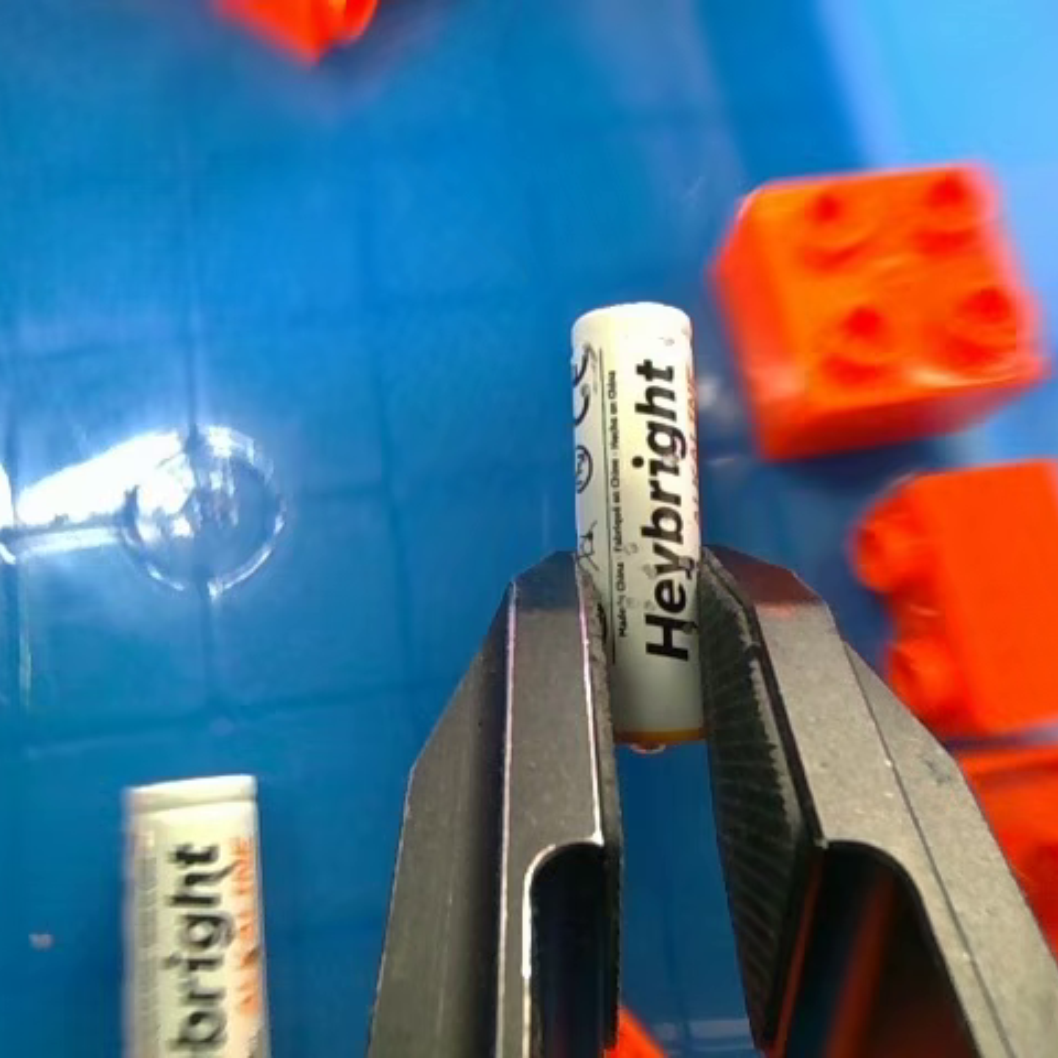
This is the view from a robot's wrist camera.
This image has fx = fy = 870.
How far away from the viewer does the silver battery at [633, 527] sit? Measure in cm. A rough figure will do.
Maybe 9 cm.

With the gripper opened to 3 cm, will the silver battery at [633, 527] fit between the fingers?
yes

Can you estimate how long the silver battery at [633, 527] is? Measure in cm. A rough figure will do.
Maybe 5 cm.

